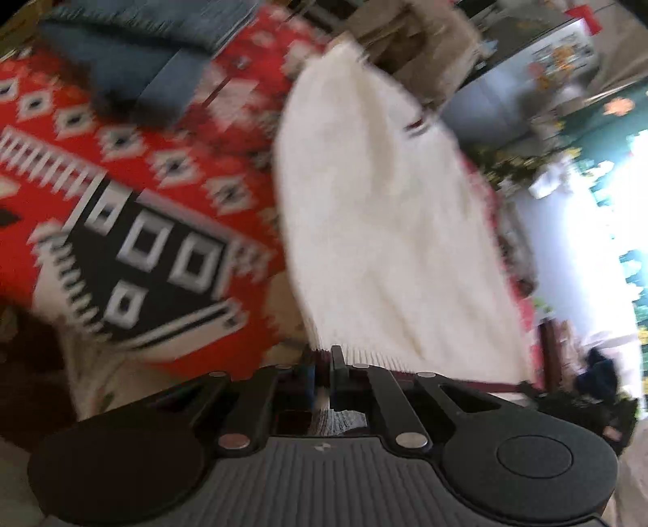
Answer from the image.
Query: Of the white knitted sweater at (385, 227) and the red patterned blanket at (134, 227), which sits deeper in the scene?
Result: The white knitted sweater.
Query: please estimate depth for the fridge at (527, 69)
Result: 1026mm.
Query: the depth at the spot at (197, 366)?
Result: 146mm.
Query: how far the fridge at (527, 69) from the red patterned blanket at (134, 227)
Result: 1860mm.
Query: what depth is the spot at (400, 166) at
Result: 327mm.
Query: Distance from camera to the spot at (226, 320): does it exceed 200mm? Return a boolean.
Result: False
